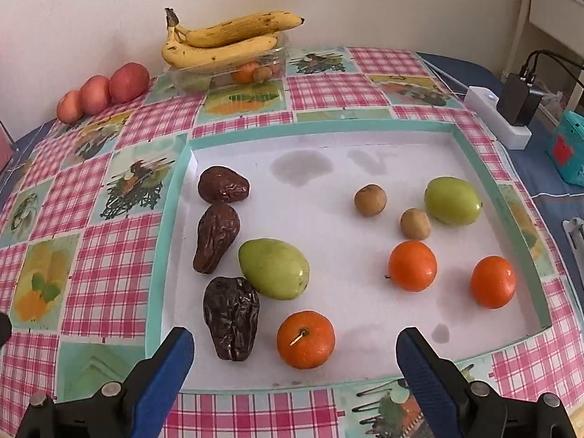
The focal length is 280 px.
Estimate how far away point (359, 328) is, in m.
0.183
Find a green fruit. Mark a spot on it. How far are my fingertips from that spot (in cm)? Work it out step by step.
Where the fingertips would meet: at (295, 332), depth ~ 12.9 cm
Green fruit: at (272, 264), depth ~ 17.4 cm
Forward = object depth - fingertip depth = 17.4 - 12.9 = 4.5 cm
Right of the fingertips ~ -1.4 cm
Down from the fingertips ~ -3.0 cm
Straight-line distance = sqrt(forward**2 + right**2 + down**2) = sqrt(4.5**2 + (-1.4)**2 + (-3.0)**2) = 5.6 cm
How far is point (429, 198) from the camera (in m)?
0.208
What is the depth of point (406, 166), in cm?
25.2
